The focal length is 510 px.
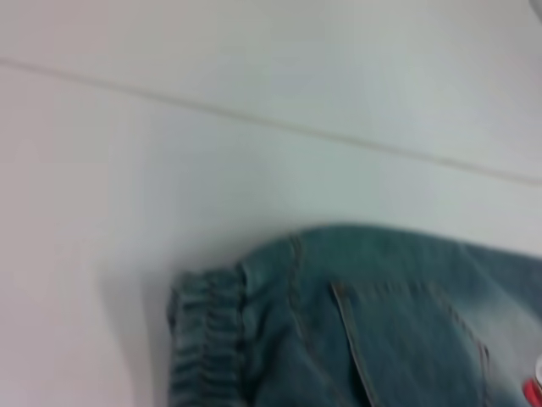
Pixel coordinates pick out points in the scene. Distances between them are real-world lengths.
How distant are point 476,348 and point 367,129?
208 millimetres

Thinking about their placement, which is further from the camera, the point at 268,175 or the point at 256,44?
the point at 256,44

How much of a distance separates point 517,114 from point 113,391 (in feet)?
2.067

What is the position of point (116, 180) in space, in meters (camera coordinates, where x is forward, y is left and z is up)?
(0.309, 0.088, 0.015)

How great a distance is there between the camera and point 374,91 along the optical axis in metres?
0.522

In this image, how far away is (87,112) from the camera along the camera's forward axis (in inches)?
12.73

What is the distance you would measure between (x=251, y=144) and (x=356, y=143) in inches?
4.59

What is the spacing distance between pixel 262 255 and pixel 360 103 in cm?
24.4

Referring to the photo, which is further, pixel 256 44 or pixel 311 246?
pixel 256 44

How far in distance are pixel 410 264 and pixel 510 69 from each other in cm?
49.1

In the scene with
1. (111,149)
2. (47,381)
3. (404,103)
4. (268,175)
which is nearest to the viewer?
(47,381)

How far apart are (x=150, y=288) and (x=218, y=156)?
11.5 centimetres

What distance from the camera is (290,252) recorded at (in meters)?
0.325

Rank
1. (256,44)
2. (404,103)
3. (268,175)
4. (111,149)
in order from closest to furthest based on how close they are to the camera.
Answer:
(111,149)
(268,175)
(256,44)
(404,103)

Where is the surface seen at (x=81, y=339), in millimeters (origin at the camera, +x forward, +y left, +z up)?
(254, 89, -65)

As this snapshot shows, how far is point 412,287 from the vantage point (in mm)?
393

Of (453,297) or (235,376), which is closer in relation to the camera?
(235,376)

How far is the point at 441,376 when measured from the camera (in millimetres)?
363

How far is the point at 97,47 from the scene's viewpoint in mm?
354

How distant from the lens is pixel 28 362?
9.31 inches

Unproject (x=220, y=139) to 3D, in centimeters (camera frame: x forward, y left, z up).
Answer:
(37.2, 3.2, 4.8)

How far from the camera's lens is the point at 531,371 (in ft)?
1.384

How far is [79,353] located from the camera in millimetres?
250
